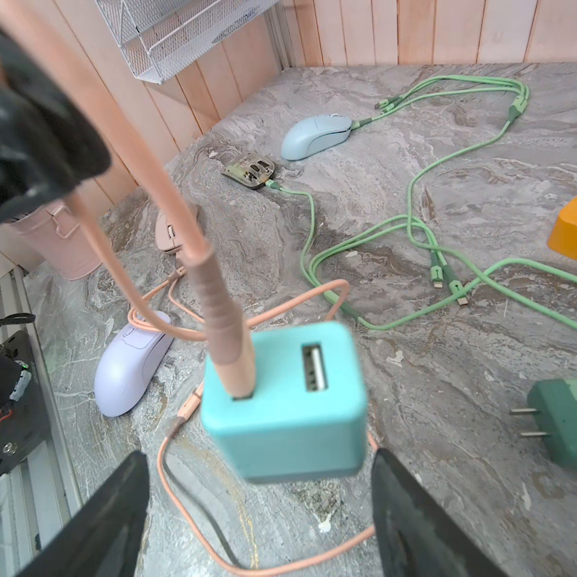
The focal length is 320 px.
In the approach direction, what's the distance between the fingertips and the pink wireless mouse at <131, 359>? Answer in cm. 19.3 cm
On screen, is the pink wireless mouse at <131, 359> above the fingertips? yes
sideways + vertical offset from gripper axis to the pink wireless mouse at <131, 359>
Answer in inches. left: 5.2 in; down: 4.6 in
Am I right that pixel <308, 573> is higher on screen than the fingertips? no
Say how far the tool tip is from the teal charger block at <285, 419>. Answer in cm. 2.7 cm
